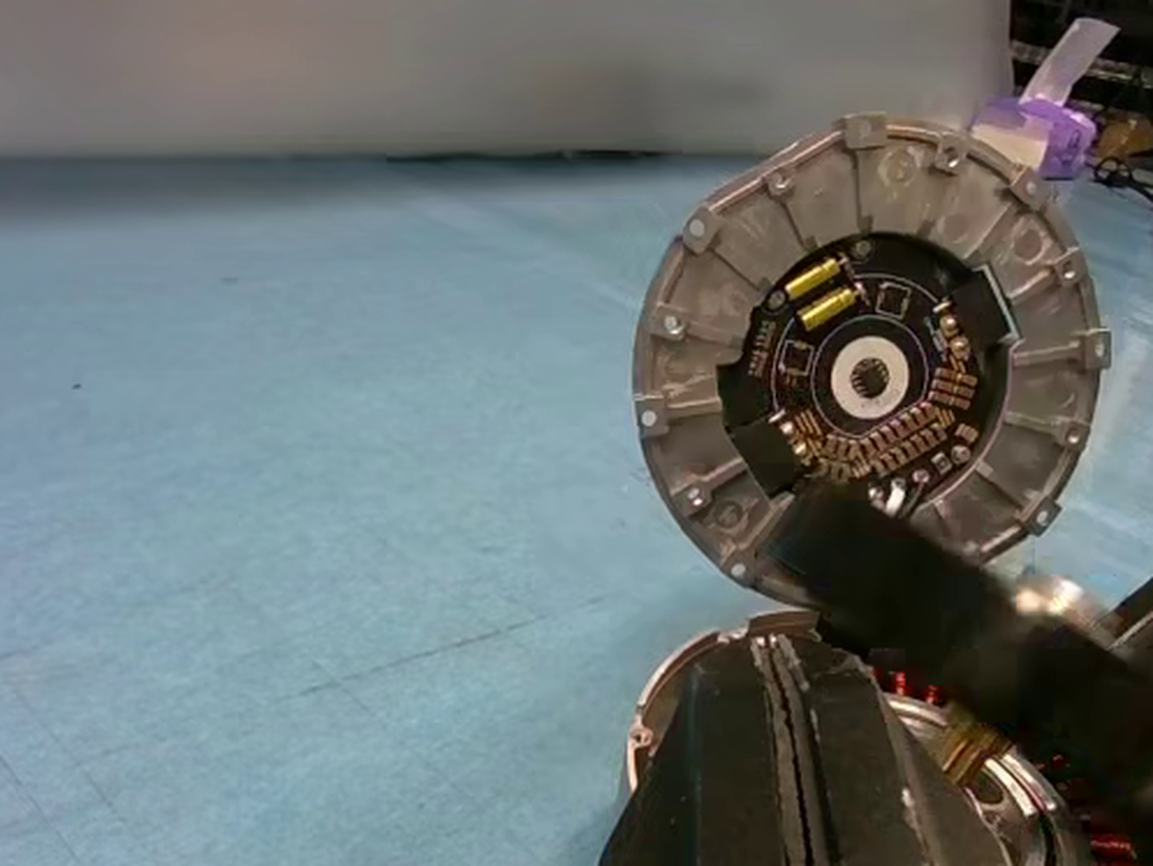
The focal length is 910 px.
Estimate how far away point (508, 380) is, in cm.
32.4
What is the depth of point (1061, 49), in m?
0.92
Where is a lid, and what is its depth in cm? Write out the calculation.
Location: (871, 316)
Endpoints: (639, 431), (1089, 281)
Size in the image = √((1089 - 639)² + (431 - 281)²) = 474 px
Actual size ≈ 8.8 cm
Distance from the camera = focal length × actual size / size in the image = 910 × 8.8 / 474 = 16.9 cm
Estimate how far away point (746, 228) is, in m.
0.16
